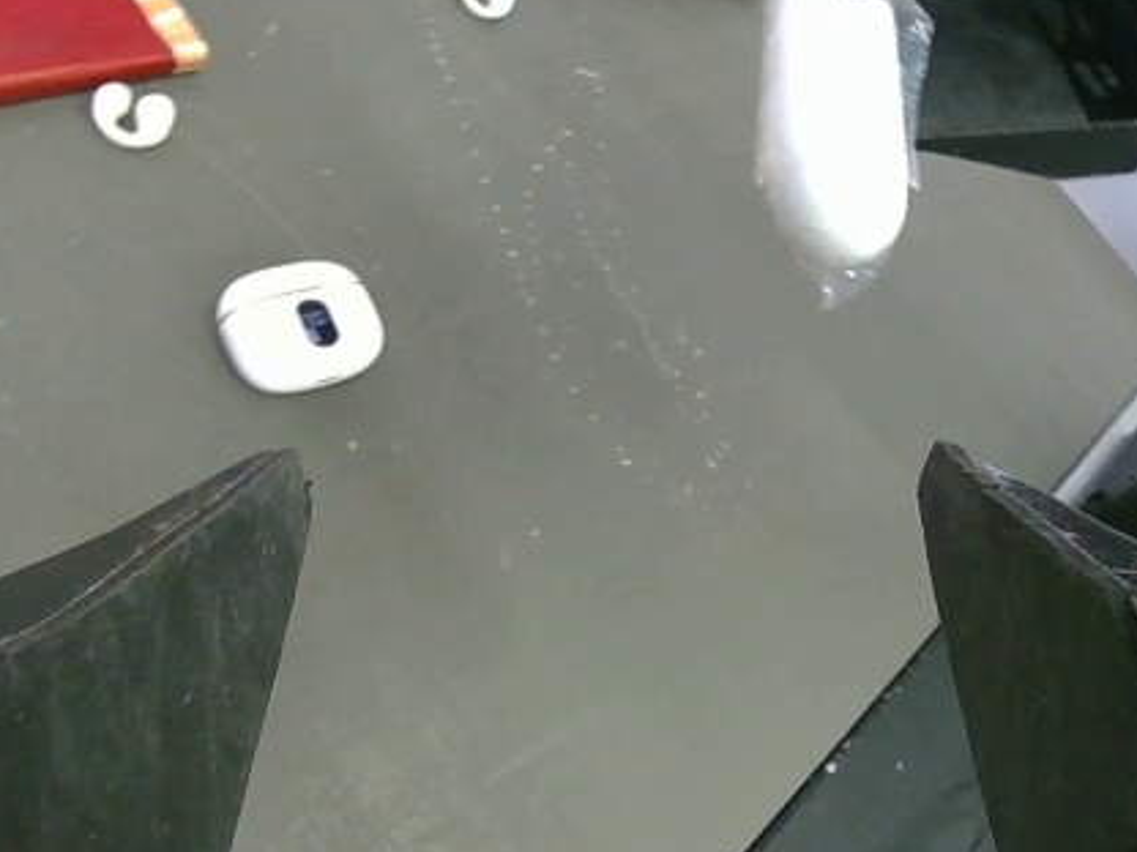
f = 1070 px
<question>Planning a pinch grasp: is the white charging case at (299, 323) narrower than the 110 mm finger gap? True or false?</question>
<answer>True</answer>
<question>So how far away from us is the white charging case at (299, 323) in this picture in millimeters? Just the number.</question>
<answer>361</answer>
